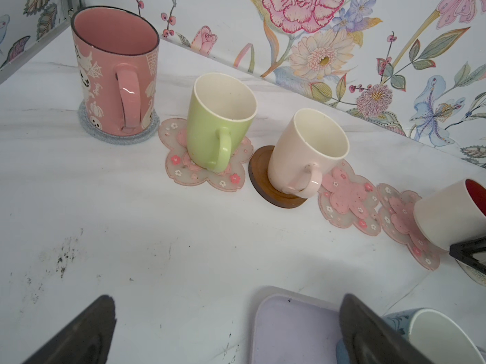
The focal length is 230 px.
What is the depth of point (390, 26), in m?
0.488
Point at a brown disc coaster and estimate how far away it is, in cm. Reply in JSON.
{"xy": [282, 200], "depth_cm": 35.1}
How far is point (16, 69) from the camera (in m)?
0.335
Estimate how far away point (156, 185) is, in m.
0.308
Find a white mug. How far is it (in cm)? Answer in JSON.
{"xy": [291, 157], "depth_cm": 29.8}
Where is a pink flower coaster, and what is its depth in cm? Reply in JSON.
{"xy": [188, 174], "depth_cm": 33.2}
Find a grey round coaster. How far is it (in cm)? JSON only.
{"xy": [105, 137], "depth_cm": 31.5}
